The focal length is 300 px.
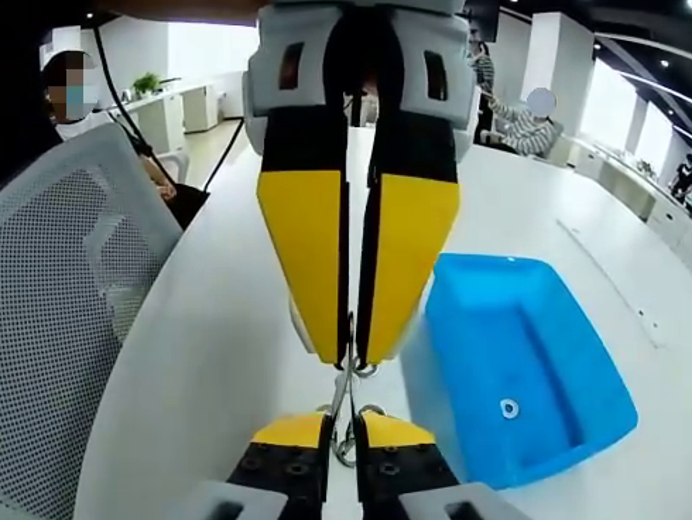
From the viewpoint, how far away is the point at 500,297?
0.239 m

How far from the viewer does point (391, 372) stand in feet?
0.627

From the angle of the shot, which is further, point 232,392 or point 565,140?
point 565,140

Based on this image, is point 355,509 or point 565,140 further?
point 565,140

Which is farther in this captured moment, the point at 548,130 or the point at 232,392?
the point at 548,130

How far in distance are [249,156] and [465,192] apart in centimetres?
39.5

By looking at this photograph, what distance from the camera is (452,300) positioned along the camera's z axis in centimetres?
17.9

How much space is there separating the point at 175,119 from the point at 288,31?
3.616m

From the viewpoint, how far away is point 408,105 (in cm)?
7.7

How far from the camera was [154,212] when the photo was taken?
0.904 ft

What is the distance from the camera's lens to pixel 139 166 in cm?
25.5

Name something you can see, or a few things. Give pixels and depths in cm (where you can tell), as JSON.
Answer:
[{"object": "mesh chair", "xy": [17, 315]}, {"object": "blue container", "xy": [527, 361], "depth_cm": 19.8}]

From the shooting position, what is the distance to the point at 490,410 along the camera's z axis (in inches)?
4.81

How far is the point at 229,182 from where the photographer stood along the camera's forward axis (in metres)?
0.419

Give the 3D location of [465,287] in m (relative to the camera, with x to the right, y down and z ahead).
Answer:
(0.097, 0.021, 0.229)

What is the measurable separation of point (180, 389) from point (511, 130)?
8.260 feet

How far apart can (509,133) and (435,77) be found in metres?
2.433

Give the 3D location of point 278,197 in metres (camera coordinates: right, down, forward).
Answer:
(-0.017, -0.016, 0.072)
